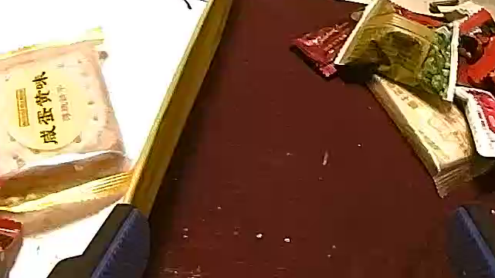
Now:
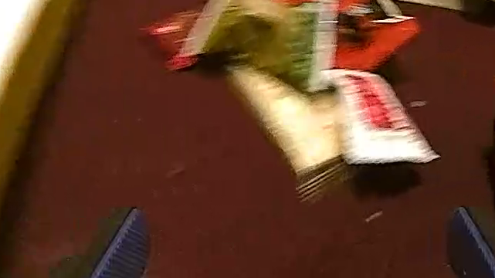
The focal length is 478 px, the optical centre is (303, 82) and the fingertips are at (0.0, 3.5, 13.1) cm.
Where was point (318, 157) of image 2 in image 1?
[448, 158]
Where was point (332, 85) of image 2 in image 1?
[459, 97]
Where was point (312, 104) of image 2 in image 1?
[442, 113]
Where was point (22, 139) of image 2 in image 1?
[183, 127]
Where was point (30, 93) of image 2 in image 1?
[196, 88]
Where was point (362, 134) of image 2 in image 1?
[484, 138]
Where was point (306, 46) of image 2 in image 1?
[437, 63]
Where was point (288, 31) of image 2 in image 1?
[423, 48]
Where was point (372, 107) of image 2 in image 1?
[491, 116]
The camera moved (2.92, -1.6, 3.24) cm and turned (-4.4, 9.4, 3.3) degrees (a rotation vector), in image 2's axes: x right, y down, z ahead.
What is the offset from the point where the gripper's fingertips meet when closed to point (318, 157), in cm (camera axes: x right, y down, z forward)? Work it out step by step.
Match in image 1: (448, 158)
Lens distortion: too large to triangulate
Depth by eye ≈ 20.8 cm
Right of the camera = (x − centre x) × depth / focal length = (318 − 303) × 20.8 / 478 = 0.7 cm
Down from the camera = (y − centre y) × depth / focal length = (157 − 82) × 20.8 / 478 = 3.3 cm
Offset = (right, down, depth) − fingertips = (0.7, 3.3, 20.8) − (0.0, 3.5, 13.1) = (0.7, -0.2, 7.7) cm
Would the fingertips close on that exact spot? no
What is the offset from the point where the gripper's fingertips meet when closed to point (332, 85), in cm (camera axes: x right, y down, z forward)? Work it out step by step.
Match in image 1: (459, 97)
Lens distortion: too large to triangulate
Depth by eye ≈ 22.6 cm
Right of the camera = (x − centre x) × depth / focal length = (332 − 303) × 22.6 / 478 = 1.4 cm
Down from the camera = (y − centre y) × depth / focal length = (85 − 82) × 22.6 / 478 = 0.1 cm
Offset = (right, down, depth) − fingertips = (1.4, 0.1, 22.6) − (0.0, 3.5, 13.1) = (1.4, -3.4, 9.5) cm
Would the fingertips close on that exact spot? no
